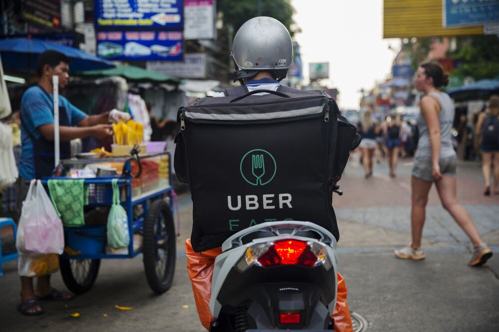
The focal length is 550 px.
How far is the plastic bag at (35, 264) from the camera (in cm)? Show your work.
Opposite edges: (17, 265), (59, 265)
Physical span ≈ 32.3 cm
Span in the image = 59 - 17 = 42 px
Depth = focal length * physical span / span in the image = 550 * 32.3 / 42 = 423.0 cm
